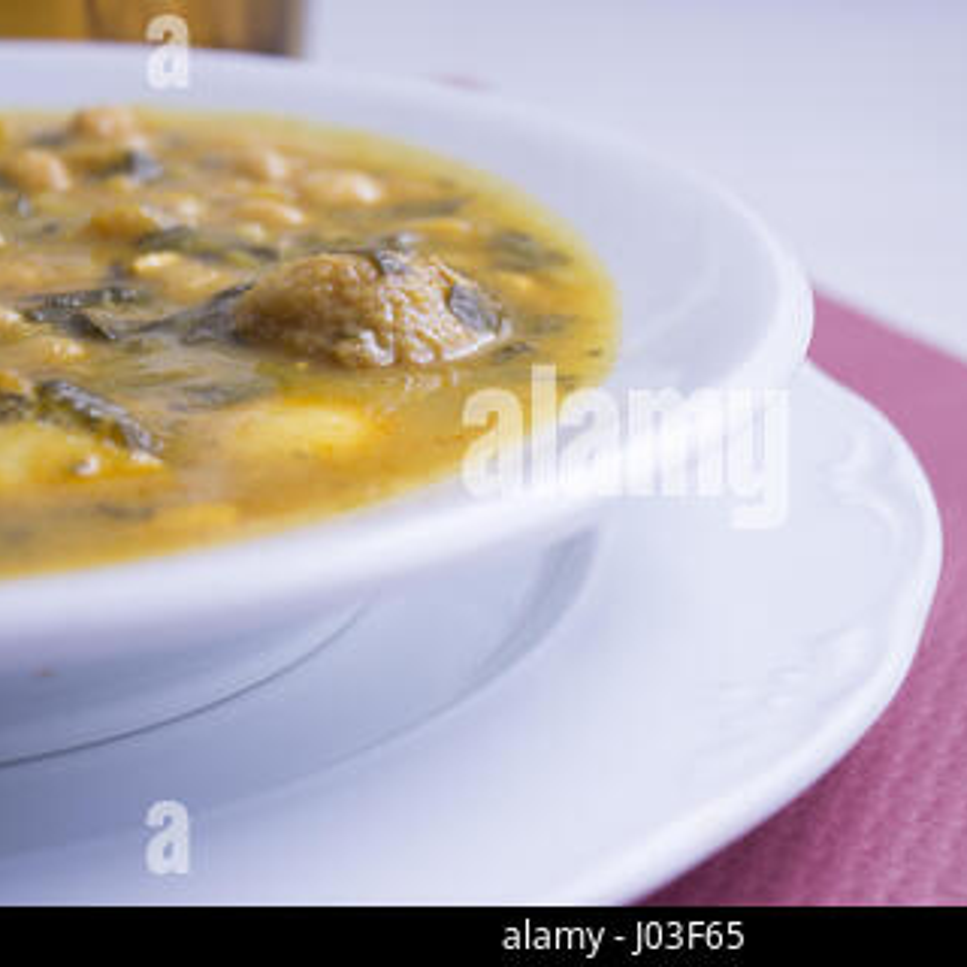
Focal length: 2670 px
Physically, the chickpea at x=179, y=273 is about 1.4 centimeters in length.
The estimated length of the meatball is 3.6 centimeters.
